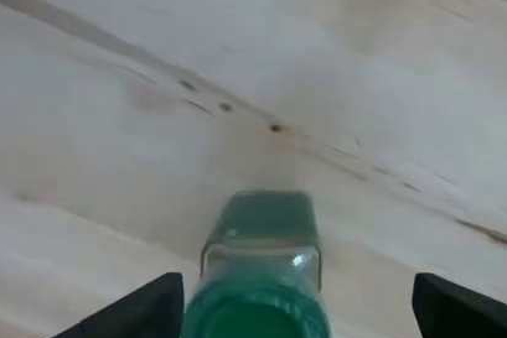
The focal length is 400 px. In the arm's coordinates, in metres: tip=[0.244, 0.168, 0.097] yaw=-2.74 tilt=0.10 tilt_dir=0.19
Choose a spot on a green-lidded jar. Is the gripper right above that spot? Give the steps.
Green-lidded jar: pixel (257, 328)
Going straight down, the gripper lands at: (301, 265)
Gap right in the picture ≈ -0.012 m
Gap up in the picture ≈ -0.013 m
Picture right, in the arm's axes = (cos(yaw), sin(yaw)) = (cos(-2.74), sin(-2.74)) = (-0.920, -0.391)
Picture up, in the arm's axes = (-sin(yaw), cos(yaw)) = (0.391, -0.920)
Move = gap right · picture right + gap up · picture up = -0.012 · (-0.920, -0.391) + (-0.013) · (0.391, -0.920) = (0.006, 0.017) m
Goal = tip + move = (0.244, 0.168) + (0.006, 0.017) = (0.250, 0.185) m
Distance to move = √(0.006² + 0.017²) = 0.018 m
Lined up (within 0.02 m)? 0.018 < 0.02, so yes
